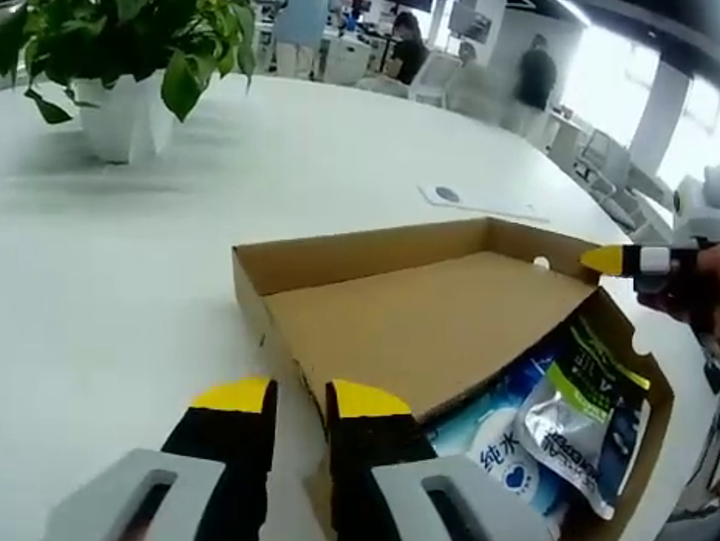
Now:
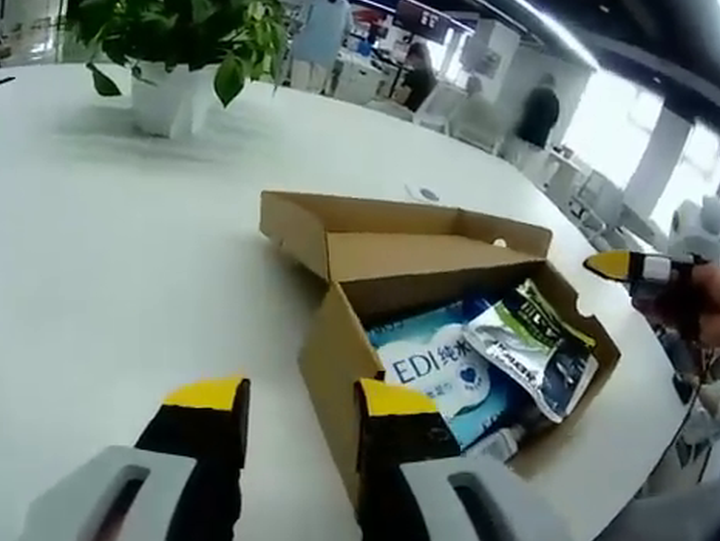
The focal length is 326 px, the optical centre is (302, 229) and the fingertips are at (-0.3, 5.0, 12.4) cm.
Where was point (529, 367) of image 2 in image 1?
[584, 452]
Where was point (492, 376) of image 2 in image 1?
[542, 472]
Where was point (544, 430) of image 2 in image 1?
[593, 523]
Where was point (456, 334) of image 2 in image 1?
[503, 426]
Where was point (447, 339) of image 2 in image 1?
[492, 436]
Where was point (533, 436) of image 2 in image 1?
[579, 523]
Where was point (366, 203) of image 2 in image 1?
[373, 237]
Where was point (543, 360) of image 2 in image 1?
[599, 436]
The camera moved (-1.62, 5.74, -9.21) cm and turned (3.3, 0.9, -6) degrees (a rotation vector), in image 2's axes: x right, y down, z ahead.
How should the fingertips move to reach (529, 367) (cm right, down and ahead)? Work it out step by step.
Same point in image 1: (584, 452)
Lens distortion: too large to triangulate
Depth ≈ 19.5 cm
Right of the camera ≈ 18.0 cm
Down from the camera ≈ 10.9 cm
Offset = (right, down, depth) - fingertips = (18.0, 10.9, 19.5) - (-0.3, 5.0, 12.4) = (18.3, 5.9, 7.1) cm
Between the fingers? no
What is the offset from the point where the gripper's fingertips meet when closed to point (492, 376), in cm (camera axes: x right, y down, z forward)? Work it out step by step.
Same point in image 1: (542, 472)
Lens distortion: too large to triangulate
Depth ≈ 20.7 cm
Right of the camera ≈ 15.0 cm
Down from the camera ≈ 11.6 cm
Offset = (right, down, depth) - fingertips = (15.0, 11.6, 20.7) - (-0.3, 5.0, 12.4) = (15.3, 6.6, 8.3) cm
Between the fingers? no
